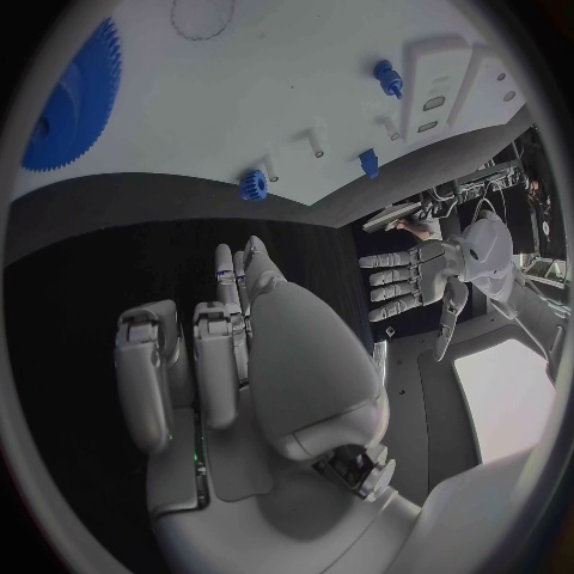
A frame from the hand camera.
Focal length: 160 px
Operator: how much further is the point at column 220, row 181 than the point at column 197, row 121 from the cam
Answer in metres. Roughly is fine.
Robot: ~0.06 m.
Operator: How far apart are the small blue gear at column 251, row 184 and the point at column 346, row 166 in real space, point to point (metres)? Roughly is fine.
Robot: ~0.13 m.
Operator: Which would the camera see as farther away: the small blue gear at column 251, row 184 or the point at column 229, row 200?
Robot: The point at column 229, row 200.
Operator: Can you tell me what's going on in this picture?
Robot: A fisheye view from a robot's wrist shows a grey robotic hand in front, a second robotic hand off to the right, and a pale panel with blue gears and pegs at the top.
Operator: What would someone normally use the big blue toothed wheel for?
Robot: It is normally used to pass turning motion to another gear.
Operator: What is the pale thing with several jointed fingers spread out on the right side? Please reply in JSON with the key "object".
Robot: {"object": "robotic hand"}
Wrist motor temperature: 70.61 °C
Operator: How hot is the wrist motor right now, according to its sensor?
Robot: 70.61 °C
Operator: please estimate depth for the point at column 301, row 147
Answer in metres. Roughly is fine.
Robot: ~0.12 m.
